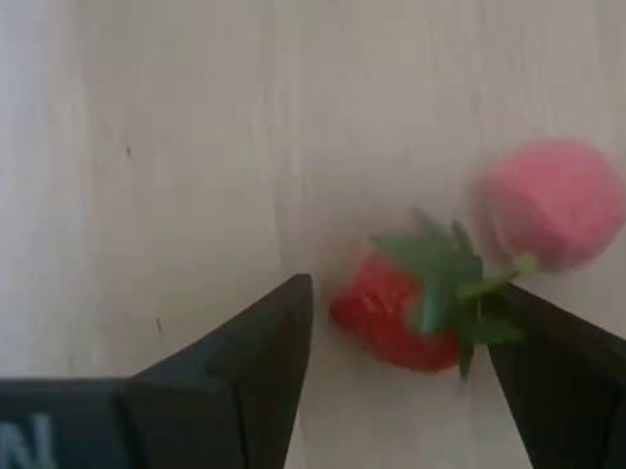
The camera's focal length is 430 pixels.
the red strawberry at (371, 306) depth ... 10 cm
